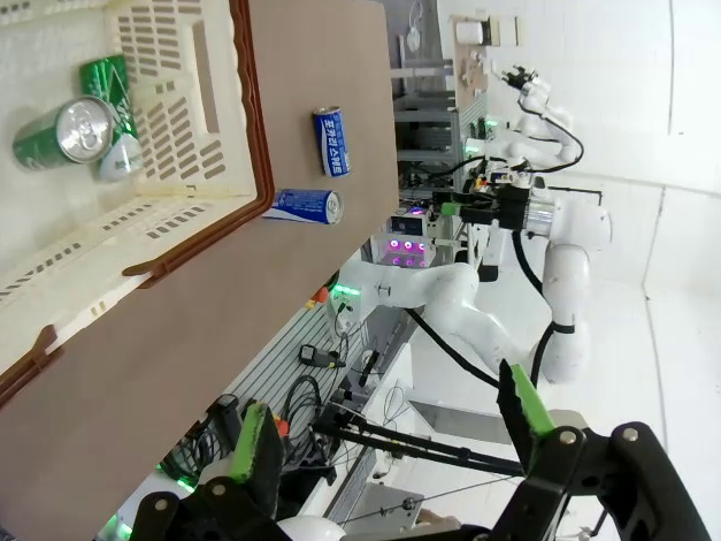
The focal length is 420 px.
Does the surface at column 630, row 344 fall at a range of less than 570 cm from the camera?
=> yes
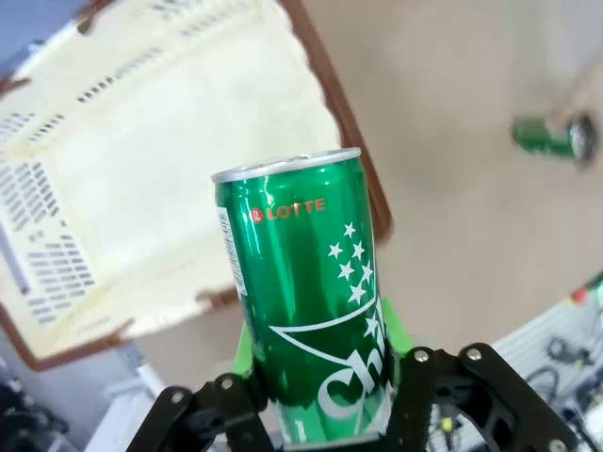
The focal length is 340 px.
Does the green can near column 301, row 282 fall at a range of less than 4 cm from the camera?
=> no
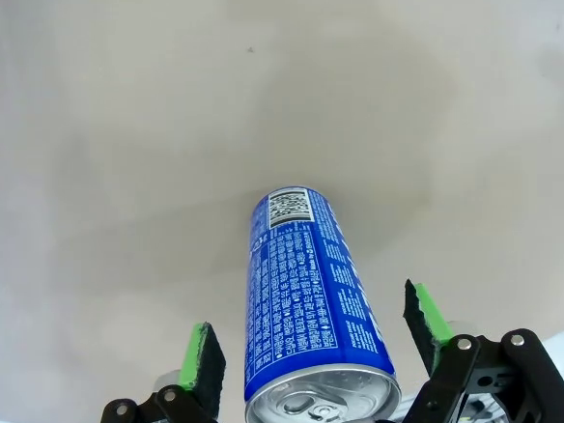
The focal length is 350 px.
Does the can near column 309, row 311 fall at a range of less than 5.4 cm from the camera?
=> no
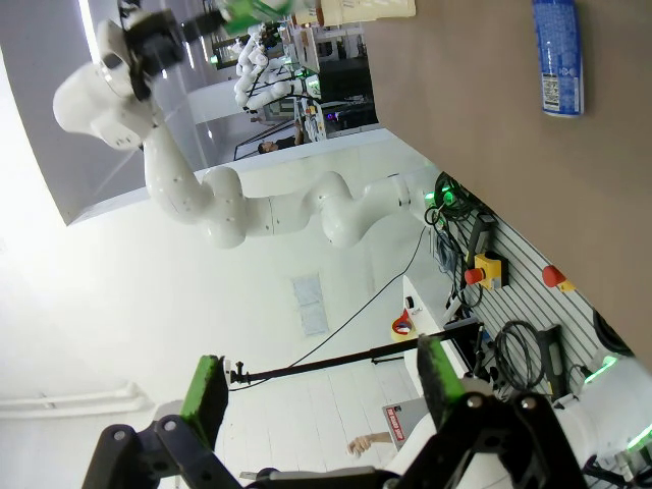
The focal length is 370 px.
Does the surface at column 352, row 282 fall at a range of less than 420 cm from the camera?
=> yes
